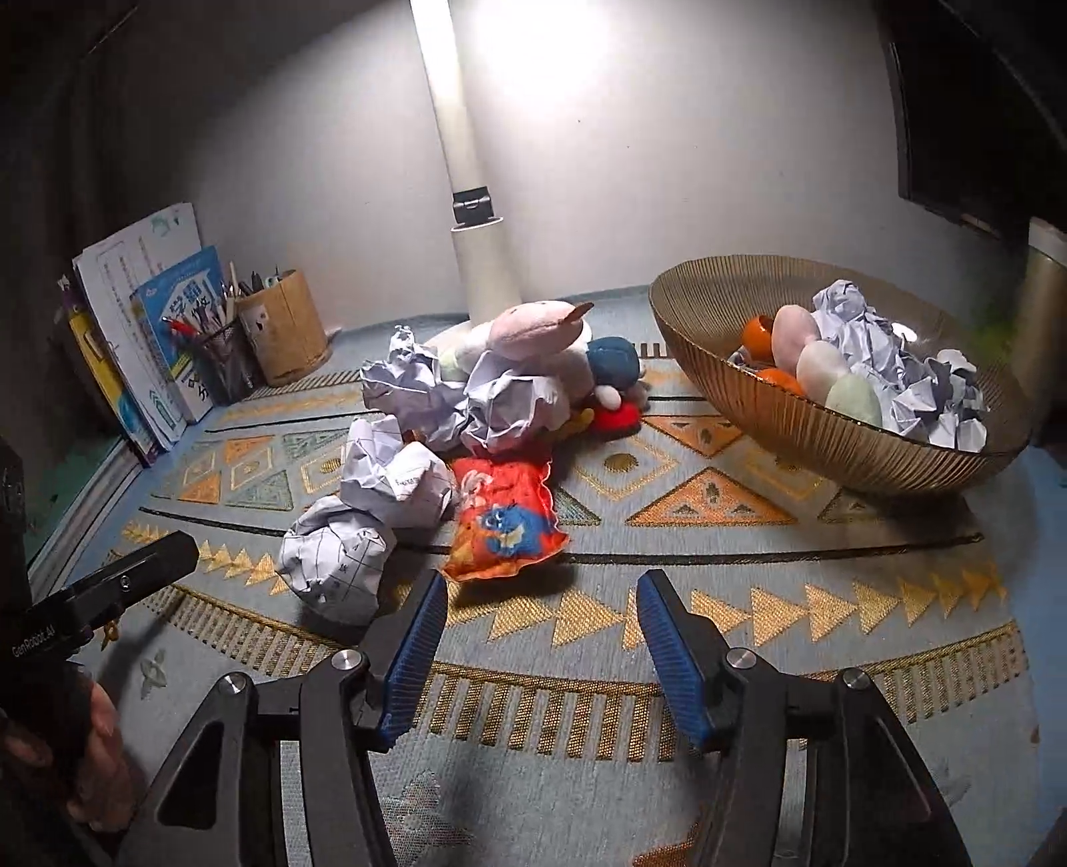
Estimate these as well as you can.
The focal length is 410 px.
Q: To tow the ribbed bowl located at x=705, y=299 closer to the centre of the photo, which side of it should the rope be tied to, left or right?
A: Left.
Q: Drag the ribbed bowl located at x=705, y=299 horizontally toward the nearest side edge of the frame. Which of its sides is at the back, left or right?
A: Left.
